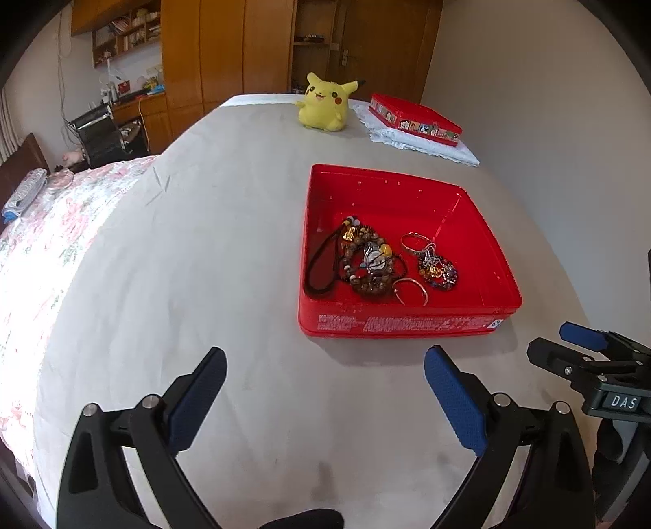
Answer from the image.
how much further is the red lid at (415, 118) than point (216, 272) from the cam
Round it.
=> The red lid at (415, 118) is farther by 0.28 m.
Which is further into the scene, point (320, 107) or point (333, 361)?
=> point (320, 107)
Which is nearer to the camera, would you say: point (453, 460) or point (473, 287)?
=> Point (453, 460) sits closer.
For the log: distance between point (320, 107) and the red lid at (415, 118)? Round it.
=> I'd say 0.27 m.
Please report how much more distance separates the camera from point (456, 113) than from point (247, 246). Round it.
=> 1.16 m more distance.
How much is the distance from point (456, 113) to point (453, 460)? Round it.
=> Straight line: 2.17 m.
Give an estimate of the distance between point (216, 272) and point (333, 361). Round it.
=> My estimate is 0.17 m.
